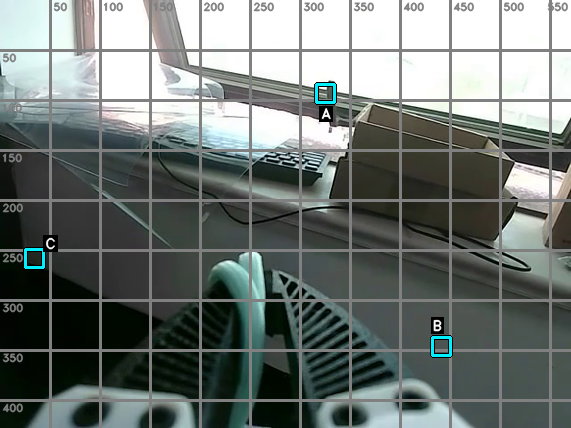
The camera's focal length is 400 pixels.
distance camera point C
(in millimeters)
758

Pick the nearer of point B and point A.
point B

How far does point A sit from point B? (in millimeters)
683

